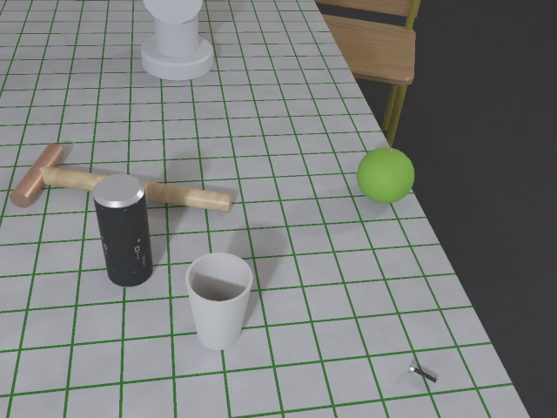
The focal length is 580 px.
Distance from the spot at pixel (193,77) to the can at pixel (124,229)? (in centimeters)
Taking depth into account, the can at pixel (124,229) and the spot at pixel (193,77) are 49.2 cm apart.
Distance from the hammer at pixel (87,181) to the spot at pixel (537,246)? (in centimeters)
Taking depth into account, the spot at pixel (537,246) and the hammer at pixel (87,181) are 173.3 cm apart.
Distance from the cup at pixel (218,286) to the spot at pixel (271,326)? (in centimeters)
Taking depth into account, the spot at pixel (271,326) and the cup at pixel (218,286) are 7.8 cm apart.
Distance from the spot at pixel (361,184) to the spot at pixel (164,13)? (in centimeters)
Taking depth into account, the spot at pixel (164,13) and the spot at pixel (361,184) are 44.4 cm apart.
Distance from the spot at pixel (229,262) to the spot at pixel (550,293)? (in centimeters)
Taking depth into account, the spot at pixel (550,293) and the spot at pixel (229,262) are 159.5 cm apart.
What's the distance to the can at pixel (124,229) from the camera position? (in centimeters)
The can at pixel (124,229) sits 60.8 cm from the camera.
In terms of depth, which comes first from the camera: the hammer at pixel (87,181) or the spot at pixel (537,246)?
In the depth comparison of the hammer at pixel (87,181) and the spot at pixel (537,246), the closer one is the hammer at pixel (87,181).
